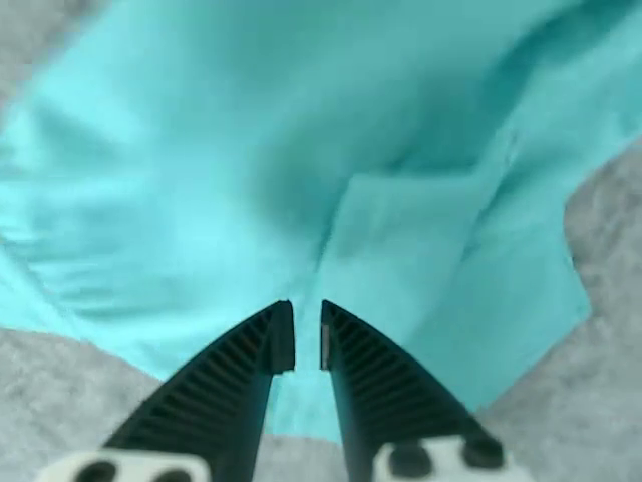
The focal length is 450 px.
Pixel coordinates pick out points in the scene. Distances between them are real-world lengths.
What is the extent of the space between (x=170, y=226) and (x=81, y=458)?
0.103 m

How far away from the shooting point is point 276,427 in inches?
7.90

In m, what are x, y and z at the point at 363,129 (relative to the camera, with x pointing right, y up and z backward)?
(0.015, 0.038, -0.153)

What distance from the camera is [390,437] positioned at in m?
0.081

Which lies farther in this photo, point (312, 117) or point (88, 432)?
point (88, 432)

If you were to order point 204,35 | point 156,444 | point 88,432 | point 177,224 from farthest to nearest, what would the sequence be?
point 88,432 → point 177,224 → point 204,35 → point 156,444

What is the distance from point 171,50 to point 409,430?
129 millimetres

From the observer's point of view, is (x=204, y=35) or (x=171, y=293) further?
(x=171, y=293)

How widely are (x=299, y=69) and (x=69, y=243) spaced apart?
104mm

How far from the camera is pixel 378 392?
0.303 feet

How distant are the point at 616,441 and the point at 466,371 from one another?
87 mm

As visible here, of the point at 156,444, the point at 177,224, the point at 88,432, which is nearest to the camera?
the point at 156,444

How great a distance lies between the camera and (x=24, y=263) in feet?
0.554

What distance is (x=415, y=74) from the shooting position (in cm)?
14.7

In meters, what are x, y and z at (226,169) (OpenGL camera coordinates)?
(-0.032, 0.025, -0.157)

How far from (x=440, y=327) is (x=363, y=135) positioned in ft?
0.276

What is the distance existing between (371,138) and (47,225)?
0.394 feet

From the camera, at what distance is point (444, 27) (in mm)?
142

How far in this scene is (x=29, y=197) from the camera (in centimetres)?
16.0

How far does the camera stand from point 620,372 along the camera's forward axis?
194 mm

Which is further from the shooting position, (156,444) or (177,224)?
(177,224)

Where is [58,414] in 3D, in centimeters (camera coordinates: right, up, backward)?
(-11.3, -7.4, -19.7)

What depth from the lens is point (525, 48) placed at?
143mm
